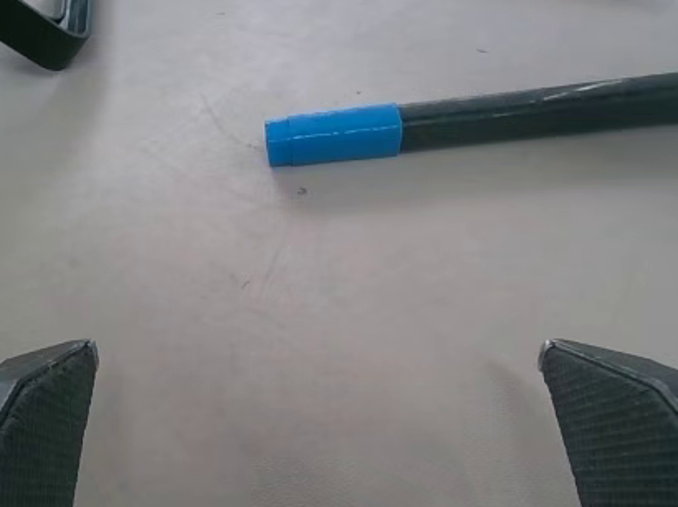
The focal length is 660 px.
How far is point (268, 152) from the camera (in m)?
0.16
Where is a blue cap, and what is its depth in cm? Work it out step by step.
Location: (333, 136)
Endpoints: (267, 143), (402, 129)
Apparent span = sqrt((402 - 267)^2 + (143 - 129)^2) = 136 px
Actual span: about 3.2 cm
Distance = focal length * actual span / apparent span = 660 * 3.2 / 136 = 15.5 cm
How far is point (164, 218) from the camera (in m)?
0.15
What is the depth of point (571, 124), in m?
0.16
